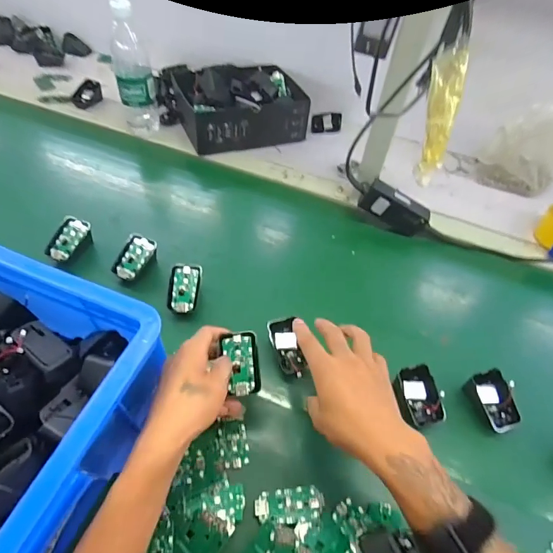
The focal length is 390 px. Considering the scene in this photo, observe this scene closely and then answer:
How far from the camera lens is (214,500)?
15.67 inches

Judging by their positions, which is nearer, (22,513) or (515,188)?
(22,513)

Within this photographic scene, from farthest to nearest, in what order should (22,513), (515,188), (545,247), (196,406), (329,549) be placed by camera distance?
(515,188) > (545,247) > (329,549) > (196,406) > (22,513)

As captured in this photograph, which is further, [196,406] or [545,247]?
[545,247]

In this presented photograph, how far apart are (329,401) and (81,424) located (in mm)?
210

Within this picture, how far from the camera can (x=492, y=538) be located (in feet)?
0.918

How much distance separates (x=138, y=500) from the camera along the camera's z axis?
0.298 metres

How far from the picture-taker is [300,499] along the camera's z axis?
0.405m

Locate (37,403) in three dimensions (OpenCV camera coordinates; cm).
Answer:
(-22.0, 11.7, 35.8)

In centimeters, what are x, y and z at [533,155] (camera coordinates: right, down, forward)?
(49.0, -23.1, 74.1)

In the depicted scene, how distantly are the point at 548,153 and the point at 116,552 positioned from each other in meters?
0.900

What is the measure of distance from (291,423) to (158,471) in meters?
0.197

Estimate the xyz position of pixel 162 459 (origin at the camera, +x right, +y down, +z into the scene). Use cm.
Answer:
(-9.2, 14.7, 31.3)

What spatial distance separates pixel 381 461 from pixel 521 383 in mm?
887

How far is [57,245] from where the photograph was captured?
58.2 centimetres

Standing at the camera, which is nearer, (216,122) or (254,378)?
(254,378)

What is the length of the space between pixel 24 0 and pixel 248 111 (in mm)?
872

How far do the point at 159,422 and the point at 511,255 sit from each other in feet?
2.063

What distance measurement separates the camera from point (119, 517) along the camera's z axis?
289 mm

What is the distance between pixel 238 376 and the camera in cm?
42.3

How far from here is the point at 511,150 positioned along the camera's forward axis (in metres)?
0.735

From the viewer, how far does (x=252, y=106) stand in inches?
29.60

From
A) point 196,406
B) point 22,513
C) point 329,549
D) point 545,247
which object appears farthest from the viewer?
point 545,247
